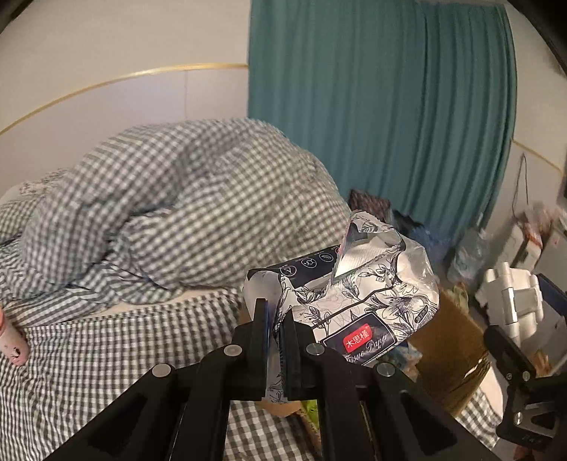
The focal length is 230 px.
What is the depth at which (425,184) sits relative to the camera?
6.191ft

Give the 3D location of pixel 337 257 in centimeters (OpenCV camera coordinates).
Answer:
(3.3, 1.6, 13.7)

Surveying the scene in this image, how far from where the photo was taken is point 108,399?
0.22 metres

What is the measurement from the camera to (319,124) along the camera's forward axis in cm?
144.6

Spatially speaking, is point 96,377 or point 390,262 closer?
point 390,262

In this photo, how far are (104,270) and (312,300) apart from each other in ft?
1.53

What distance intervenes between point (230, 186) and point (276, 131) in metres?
0.26

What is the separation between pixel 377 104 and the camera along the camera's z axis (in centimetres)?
152.5

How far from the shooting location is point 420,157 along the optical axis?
6.084ft

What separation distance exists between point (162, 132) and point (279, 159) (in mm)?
259

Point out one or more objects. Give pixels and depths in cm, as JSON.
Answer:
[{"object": "open brown cardboard box", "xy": [451, 349], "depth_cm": 24.6}, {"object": "red label", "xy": [357, 339], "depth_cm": 10.7}, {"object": "bunched checked duvet", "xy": [190, 207], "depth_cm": 40.0}, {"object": "grey-and-white checked bed sheet", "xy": [92, 364], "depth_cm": 26.7}]

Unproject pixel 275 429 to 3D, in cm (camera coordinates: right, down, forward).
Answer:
(-0.7, 27.8, 23.4)

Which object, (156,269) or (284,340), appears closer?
(284,340)

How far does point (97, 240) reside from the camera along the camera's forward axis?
1.082ft

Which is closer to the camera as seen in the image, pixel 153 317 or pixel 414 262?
pixel 414 262

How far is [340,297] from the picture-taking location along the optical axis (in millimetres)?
121

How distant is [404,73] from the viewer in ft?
4.71

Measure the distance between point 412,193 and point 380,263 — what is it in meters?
2.35
